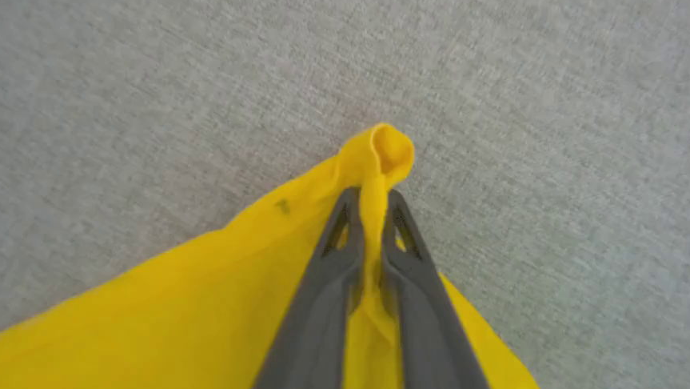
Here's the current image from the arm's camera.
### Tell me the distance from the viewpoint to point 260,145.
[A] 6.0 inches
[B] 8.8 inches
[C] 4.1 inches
C

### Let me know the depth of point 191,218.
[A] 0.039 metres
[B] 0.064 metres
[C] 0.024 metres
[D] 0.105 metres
D

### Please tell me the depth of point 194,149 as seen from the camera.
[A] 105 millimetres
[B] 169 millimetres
A

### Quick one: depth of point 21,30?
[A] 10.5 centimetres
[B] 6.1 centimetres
A

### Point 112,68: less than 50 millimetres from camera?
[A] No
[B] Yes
A

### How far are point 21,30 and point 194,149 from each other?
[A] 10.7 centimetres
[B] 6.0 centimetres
B

